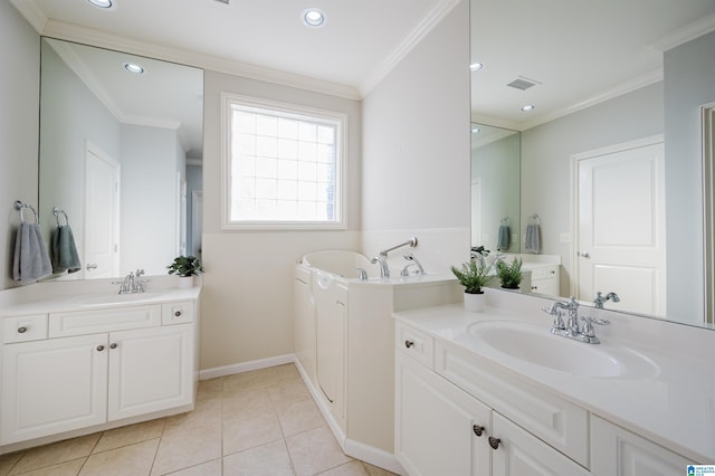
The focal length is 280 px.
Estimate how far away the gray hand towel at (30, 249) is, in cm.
174.8
